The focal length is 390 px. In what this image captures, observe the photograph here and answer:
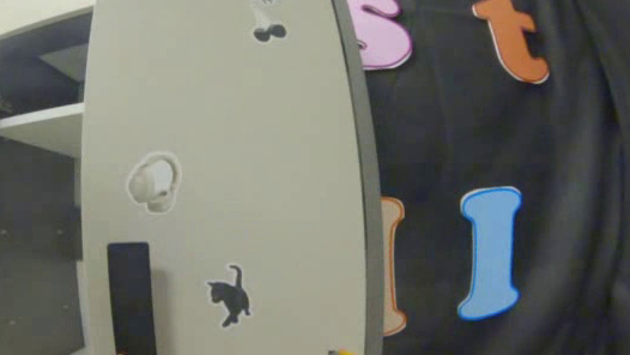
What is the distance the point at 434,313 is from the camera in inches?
29.73

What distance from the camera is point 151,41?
0.976ft

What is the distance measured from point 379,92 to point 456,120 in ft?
0.60

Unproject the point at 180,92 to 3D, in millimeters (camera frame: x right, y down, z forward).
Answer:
(-113, -85, 310)

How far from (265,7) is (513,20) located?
0.80 meters

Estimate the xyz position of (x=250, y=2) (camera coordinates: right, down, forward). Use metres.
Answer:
(-0.056, -0.203, 0.353)

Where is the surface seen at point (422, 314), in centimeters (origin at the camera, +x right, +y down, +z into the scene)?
(24.3, 32.1, 75.4)

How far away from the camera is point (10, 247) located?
16.63 inches

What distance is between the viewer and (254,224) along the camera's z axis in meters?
0.33

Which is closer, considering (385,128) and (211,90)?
(211,90)

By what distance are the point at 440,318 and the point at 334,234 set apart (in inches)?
21.51

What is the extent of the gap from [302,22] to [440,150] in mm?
498

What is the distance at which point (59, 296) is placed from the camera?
0.54m

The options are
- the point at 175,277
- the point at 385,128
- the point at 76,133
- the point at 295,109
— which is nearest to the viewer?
the point at 175,277

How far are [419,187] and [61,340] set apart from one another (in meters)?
0.77

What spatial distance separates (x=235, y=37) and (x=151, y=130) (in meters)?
0.13

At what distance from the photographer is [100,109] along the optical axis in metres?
0.27

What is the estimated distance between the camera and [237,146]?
13.10 inches

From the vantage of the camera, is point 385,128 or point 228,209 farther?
point 385,128

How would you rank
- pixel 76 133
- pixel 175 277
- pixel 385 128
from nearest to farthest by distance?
pixel 175 277 → pixel 76 133 → pixel 385 128

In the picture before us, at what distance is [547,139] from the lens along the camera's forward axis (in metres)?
0.80

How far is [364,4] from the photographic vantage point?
0.81m

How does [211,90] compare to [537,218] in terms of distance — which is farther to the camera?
[537,218]
